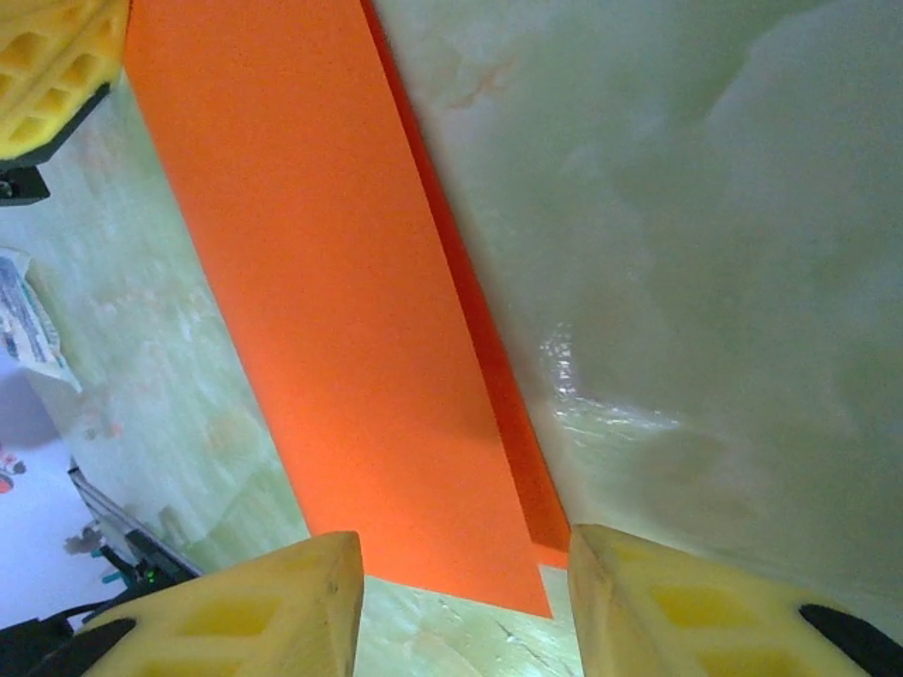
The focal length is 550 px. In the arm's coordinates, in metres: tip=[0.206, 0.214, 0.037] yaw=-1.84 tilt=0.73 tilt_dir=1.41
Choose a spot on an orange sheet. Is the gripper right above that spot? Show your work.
Orange sheet: at (268, 106)
Spot straight below the gripper: (547, 474)
Error right in the picture ≈ -0.072 m
Error up in the picture ≈ 0.065 m
Picture right, in the arm's axes = (cos(yaw), sin(yaw)) = (cos(-1.84), sin(-1.84)) = (-0.266, -0.964)
Picture up, in the arm's axes = (-sin(yaw), cos(yaw)) = (0.964, -0.266)
Move = error right × picture right + error up × picture up = -0.072 × (-0.266, -0.964) + 0.065 × (0.964, -0.266) = (0.082, 0.052) m
New position = tip + move = (0.206, 0.214) + (0.082, 0.052) = (0.288, 0.266) m
Length of the move = √(0.082² + 0.052²) = 0.097 m
Lined up (within 0.02 m)? 0.097 ≥ 0.02, so no
